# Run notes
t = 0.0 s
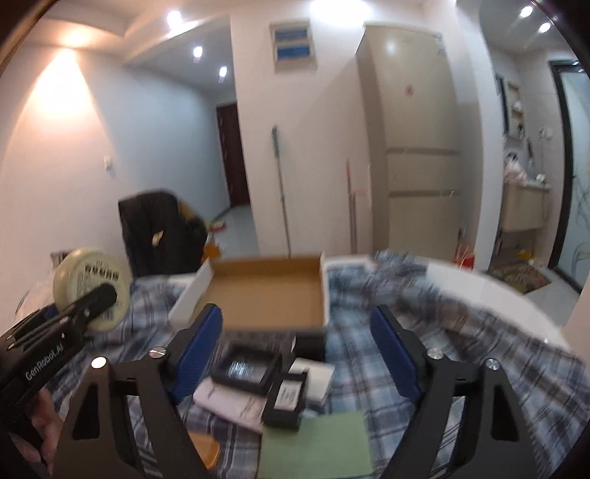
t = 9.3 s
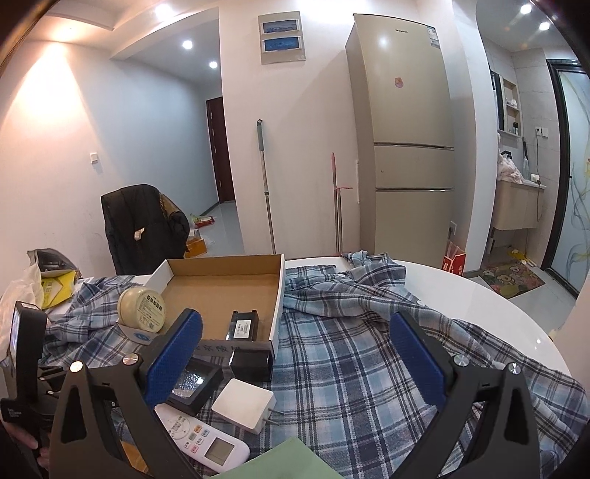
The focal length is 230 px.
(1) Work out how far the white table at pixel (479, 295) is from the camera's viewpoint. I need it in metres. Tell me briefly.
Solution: Roughly 0.28m.
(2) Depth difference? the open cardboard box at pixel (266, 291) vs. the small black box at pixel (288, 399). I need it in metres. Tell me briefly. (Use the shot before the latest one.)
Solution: Close to 0.23m.
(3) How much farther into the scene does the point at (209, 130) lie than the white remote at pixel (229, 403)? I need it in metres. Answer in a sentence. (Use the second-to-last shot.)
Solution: The point at (209, 130) is farther by 3.34m.
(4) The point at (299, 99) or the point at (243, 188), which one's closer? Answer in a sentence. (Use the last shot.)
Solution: The point at (299, 99) is closest.
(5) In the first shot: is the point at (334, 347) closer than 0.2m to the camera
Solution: No.
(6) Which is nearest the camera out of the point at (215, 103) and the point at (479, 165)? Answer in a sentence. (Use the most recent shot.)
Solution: The closer one is the point at (479, 165).
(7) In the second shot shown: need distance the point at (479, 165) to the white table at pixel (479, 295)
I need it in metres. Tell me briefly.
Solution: 1.33m or so.
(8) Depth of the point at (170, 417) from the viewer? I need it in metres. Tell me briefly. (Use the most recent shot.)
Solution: Approximately 0.15m.
